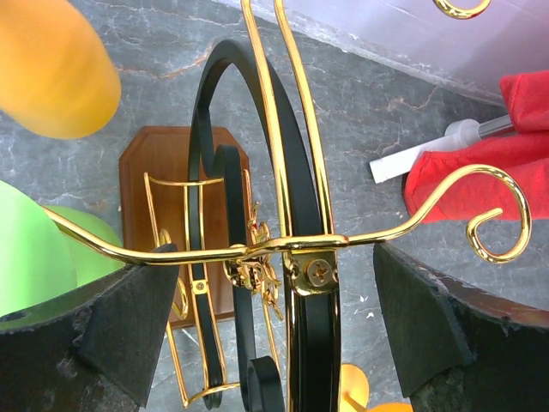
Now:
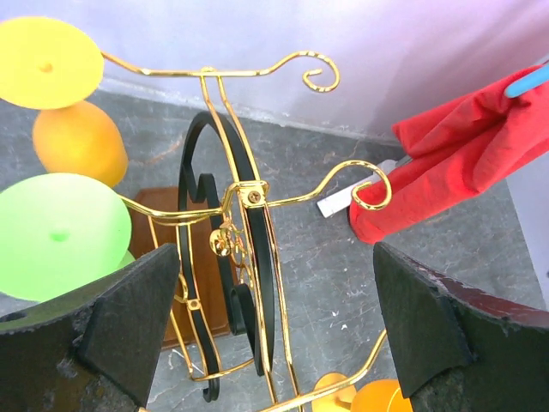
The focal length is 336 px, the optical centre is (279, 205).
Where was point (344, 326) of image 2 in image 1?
[370, 314]
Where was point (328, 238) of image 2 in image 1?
[374, 208]
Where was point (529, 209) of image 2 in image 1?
out of view
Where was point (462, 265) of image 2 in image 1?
[522, 262]
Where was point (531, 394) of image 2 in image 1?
on the gripper
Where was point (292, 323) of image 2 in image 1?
hidden
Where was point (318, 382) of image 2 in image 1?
hidden
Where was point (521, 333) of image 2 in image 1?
on the gripper
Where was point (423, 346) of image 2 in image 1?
on the gripper
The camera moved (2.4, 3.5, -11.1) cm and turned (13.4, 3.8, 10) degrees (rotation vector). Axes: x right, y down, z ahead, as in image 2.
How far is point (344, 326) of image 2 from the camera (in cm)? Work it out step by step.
Same point in image 1: (370, 314)
Lens distortion: small
Without the rotation = (370, 314) rotated by (-13.4, -3.8, -10) degrees = (381, 388)
Shift in y = 388 - 326 = 62 px
Pixels from centre = 388 - 205 = 183 px
Depth = (focal length * move down - pixels from centre * move ahead) / shift = (336 * 3.5 - 183 * (-11.1)) / 62 = (1176 - (-2031.3)) / 62 = 3207.3 / 62 = 51.7 cm
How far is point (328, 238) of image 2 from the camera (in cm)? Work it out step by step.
Same point in image 1: (374, 208)
Lens distortion: small
Without the rotation = (374, 208) rotated by (-13.4, -3.8, -10) degrees = (358, 272)
Shift in y = 272 - 238 = 34 px
Pixels from centre = 272 - 205 = 67 px
Depth = (focal length * move down - pixels from centre * move ahead) / shift = (336 * 3.5 - 67 * (-11.1)) / 34 = (1176 - (-743.7)) / 34 = 1919.7 / 34 = 56.5 cm
